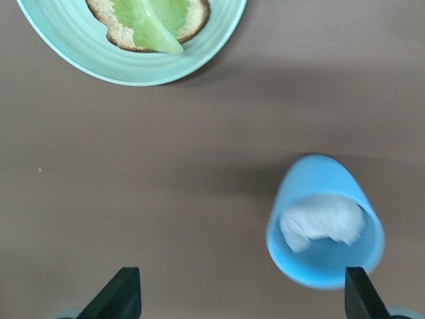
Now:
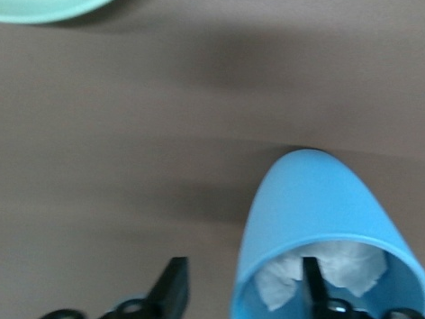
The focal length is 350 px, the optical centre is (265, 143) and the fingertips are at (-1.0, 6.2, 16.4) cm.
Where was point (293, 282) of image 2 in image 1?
[308, 239]
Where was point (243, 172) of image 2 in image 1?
[275, 170]
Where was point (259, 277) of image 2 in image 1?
[284, 229]
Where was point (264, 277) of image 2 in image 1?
[287, 230]
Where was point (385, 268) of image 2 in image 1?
[365, 225]
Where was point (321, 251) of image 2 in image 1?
[324, 217]
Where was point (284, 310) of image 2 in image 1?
[303, 254]
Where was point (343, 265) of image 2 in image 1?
[339, 226]
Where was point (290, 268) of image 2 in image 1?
[305, 229]
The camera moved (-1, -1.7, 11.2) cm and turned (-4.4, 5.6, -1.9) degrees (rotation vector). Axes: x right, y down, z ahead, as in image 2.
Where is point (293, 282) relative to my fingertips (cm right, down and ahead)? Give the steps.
Same point in image 1: (308, 239)
Lens distortion: small
With the camera's turn undone = (308, 239) rotated by (4.4, -5.6, 1.9) degrees = (270, 211)
Parallax in y = 211 - 282 = -71 px
Pixels from centre = 211 - 143 = 68 px
Depth = (focal length * move down - pixels from centre * move ahead) / parallax = (350 * (-1.7) - 68 * 11.2) / (-71) = (-595 - 761.6) / (-71) = -1356.6 / (-71) = 19.1 cm
Right of the camera = (x - centre x) * depth / focal length = (293 - 265) * 19.1 / 350 = 1.5 cm
Down from the camera = (y - centre y) * depth / focal length = (282 - 143) * 19.1 / 350 = 7.6 cm
Offset = (right, down, depth) - fingertips = (1.5, 7.6, 19.1) - (-1.0, 6.2, 16.4) = (2.5, 1.4, 2.7) cm
Between the fingers? no
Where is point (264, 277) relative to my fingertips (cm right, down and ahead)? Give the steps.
Same point in image 1: (287, 230)
Lens distortion: small
With the camera's turn undone = (287, 230) rotated by (4.4, -5.6, 1.9) degrees = (250, 202)
Parallax in y = 202 - 277 = -75 px
Pixels from centre = 202 - 143 = 59 px
Depth = (focal length * move down - pixels from centre * move ahead) / parallax = (350 * (-1.7) - 59 * 11.2) / (-75) = (-595 - 660.8) / (-75) = -1255.8 / (-75) = 16.7 cm
Right of the camera = (x - centre x) * depth / focal length = (264 - 265) * 16.7 / 350 = 0.0 cm
Down from the camera = (y - centre y) * depth / focal length = (277 - 143) * 16.7 / 350 = 6.4 cm
Offset = (right, down, depth) - fingertips = (0.0, 6.4, 16.7) - (-1.0, 6.2, 16.4) = (1.0, 0.2, 0.3) cm
Between the fingers? yes
